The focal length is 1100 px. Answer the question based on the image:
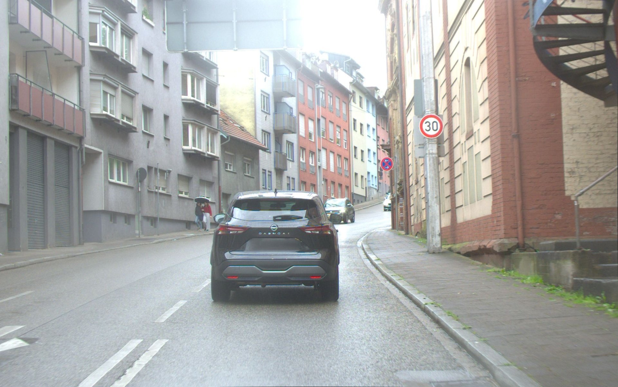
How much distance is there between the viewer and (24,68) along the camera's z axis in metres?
38.0

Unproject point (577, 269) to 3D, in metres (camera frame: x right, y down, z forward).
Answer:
(3.68, 1.07, 15.00)

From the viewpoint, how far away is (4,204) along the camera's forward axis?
32.8m

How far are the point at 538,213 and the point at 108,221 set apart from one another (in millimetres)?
29164

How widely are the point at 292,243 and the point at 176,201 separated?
42.2 m

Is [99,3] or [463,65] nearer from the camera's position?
[463,65]

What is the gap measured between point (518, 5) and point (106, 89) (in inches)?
1092

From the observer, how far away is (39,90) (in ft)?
118

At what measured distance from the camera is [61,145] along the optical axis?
3933 cm

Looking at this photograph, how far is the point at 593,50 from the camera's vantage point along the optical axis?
57.7 feet

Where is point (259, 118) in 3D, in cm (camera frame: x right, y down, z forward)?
(-322, -484, 7560)

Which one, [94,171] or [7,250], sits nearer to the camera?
[7,250]

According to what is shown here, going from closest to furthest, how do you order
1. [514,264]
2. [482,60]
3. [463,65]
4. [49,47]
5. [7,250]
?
[514,264]
[482,60]
[463,65]
[7,250]
[49,47]

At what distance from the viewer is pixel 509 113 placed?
19684 mm

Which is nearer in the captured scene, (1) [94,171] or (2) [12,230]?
(2) [12,230]

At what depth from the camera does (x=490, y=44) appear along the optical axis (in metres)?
21.8

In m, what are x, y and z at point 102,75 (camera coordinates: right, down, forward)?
(-8.29, -4.59, 44.72)

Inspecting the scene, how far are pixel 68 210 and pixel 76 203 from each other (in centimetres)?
96

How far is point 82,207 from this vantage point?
4208 centimetres

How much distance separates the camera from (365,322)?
14.4 metres

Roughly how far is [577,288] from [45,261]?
63.9 feet

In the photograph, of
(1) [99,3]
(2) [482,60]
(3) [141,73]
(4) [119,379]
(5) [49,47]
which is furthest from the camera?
(3) [141,73]

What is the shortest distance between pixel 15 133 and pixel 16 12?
3.75 metres
